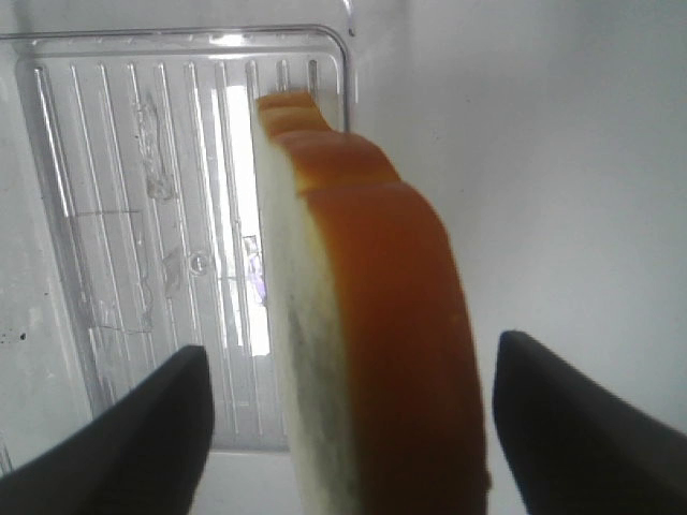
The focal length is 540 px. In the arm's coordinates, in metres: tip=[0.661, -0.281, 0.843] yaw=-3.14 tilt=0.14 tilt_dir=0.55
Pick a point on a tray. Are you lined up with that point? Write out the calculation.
Tray: pixel (130, 215)
Where the gripper would land: (369, 214)
Gap right in the picture ≈ -0.095 m
Gap up in the picture ≈ -0.005 m
Picture right, in the arm's axes = (cos(yaw), sin(yaw)) = (cos(-3.14), sin(-3.14)) = (-1.000, -0.002)
Picture up, in the arm's axes = (-sin(yaw), cos(yaw)) = (0.002, -1.000)
Move = gap right × picture right + gap up × picture up = -0.095 × (-1.000, -0.002) + (-0.005) × (0.002, -1.000) = (0.095, 0.005) m
New position = tip + move = (0.661, -0.281) + (0.095, 0.005) = (0.756, -0.276) m
Distance to move = √(0.095² + 0.005²) = 0.095 m
Lined up (within 0.02 m)? 0.095 ≥ 0.02, so no
